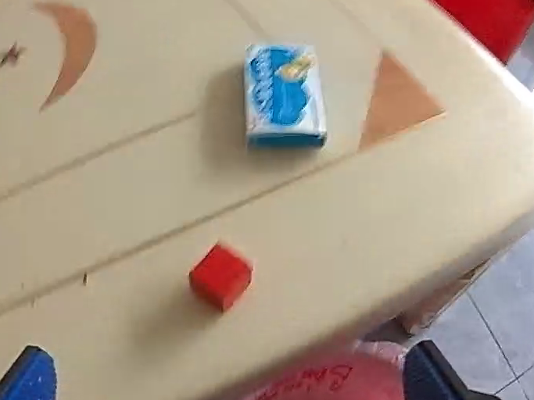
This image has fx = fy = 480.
To centre the worktop at pixel (x=116, y=158) in the photo, should the worktop at pixel (x=116, y=158) be slid right or left, as seen from the camera?

right

Someone told to hand over the right one of the small red cube at pixel (x=220, y=276) and the worktop at pixel (x=116, y=158), as seen in this photo, gives the small red cube at pixel (x=220, y=276). Was that wrong?

no

If y coordinates were measured upward from the bottom edge of the photo, which of the small red cube at pixel (x=220, y=276) or the blue-and-white tissue pack at pixel (x=284, y=98) would have the larger y?

the blue-and-white tissue pack

